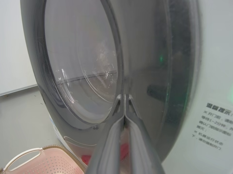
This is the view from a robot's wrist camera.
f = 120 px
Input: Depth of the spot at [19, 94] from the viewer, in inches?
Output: 41.7
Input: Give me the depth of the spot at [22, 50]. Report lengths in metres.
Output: 0.918
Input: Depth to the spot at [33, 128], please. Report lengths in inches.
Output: 26.2
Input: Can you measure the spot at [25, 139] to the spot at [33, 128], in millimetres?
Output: 84
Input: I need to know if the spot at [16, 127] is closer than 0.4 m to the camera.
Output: No
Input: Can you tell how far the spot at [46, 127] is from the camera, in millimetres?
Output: 680
